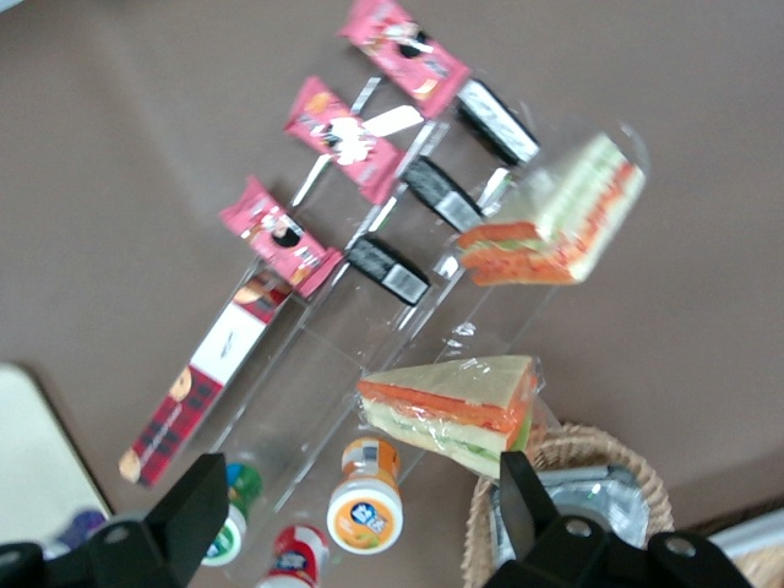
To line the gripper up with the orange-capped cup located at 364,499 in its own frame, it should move 0.6 inches left and 4.6 inches down.
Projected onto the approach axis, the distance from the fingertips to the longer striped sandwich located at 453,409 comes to 6.7 inches.
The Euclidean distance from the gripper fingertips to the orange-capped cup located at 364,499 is 8.1 inches.
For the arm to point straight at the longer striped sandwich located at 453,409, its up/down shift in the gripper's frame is 2.0 inches down.
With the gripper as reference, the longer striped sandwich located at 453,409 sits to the right.
